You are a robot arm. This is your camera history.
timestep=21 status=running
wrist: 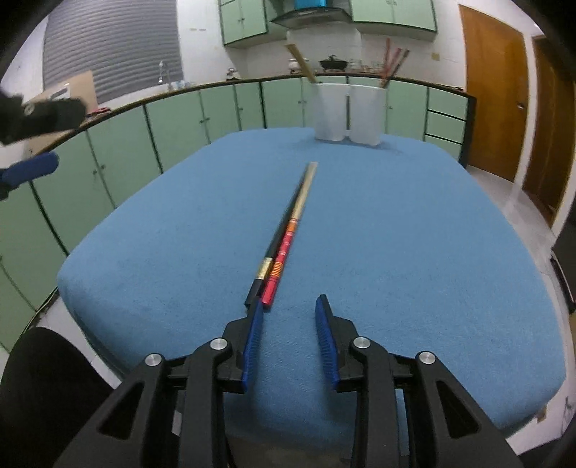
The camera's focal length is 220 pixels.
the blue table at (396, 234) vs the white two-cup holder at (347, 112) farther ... white two-cup holder
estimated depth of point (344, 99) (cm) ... 34.8
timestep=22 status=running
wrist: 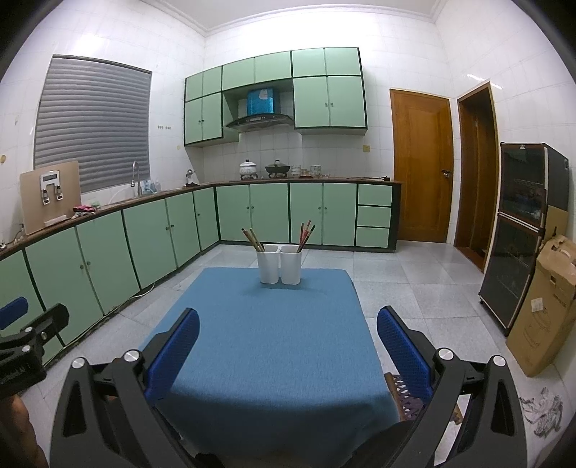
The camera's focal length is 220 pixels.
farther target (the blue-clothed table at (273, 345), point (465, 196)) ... point (465, 196)
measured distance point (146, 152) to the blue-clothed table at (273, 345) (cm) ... 253.1
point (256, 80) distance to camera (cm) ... 208.4
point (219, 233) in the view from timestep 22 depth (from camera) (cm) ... 278.6
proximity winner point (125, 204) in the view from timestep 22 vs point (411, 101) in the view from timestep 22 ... point (125, 204) in the view from timestep 22
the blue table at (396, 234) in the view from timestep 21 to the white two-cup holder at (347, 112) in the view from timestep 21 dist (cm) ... 31.8
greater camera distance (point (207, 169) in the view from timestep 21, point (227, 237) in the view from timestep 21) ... point (207, 169) in the view from timestep 21
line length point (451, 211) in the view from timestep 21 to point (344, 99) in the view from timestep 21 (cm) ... 29.5
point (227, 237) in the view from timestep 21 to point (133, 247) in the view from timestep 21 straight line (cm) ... 11.2
